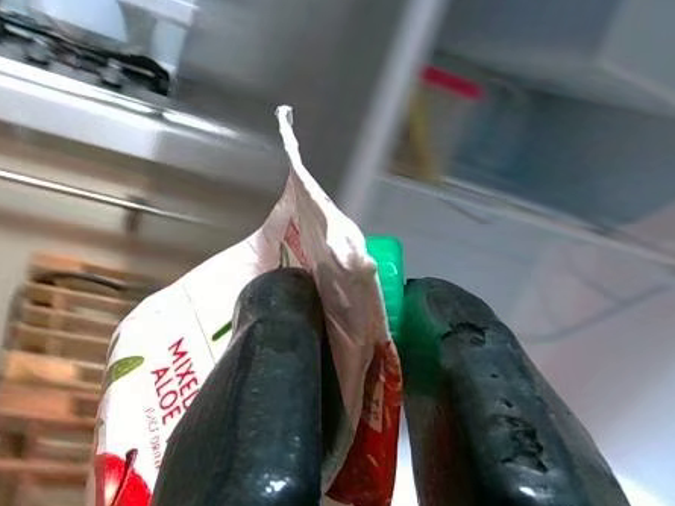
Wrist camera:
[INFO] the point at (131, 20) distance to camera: 866 mm
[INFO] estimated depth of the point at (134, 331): 146 mm
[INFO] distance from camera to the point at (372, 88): 251 mm
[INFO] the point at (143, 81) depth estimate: 792 mm
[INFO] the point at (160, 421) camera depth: 129 mm
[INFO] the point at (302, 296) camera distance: 80 mm
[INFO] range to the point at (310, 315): 77 mm
